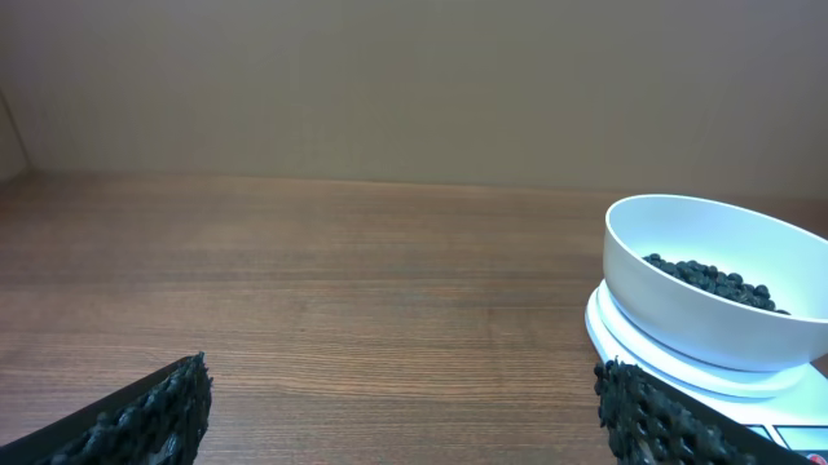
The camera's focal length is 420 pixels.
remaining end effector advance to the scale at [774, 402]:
0.129 metres.
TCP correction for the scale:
Right: 0.240 metres, down: 0.151 metres.
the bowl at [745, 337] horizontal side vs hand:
Right.
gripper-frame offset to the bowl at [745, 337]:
Right: 0.195 metres, down: 0.091 metres, forward: 0.122 metres.
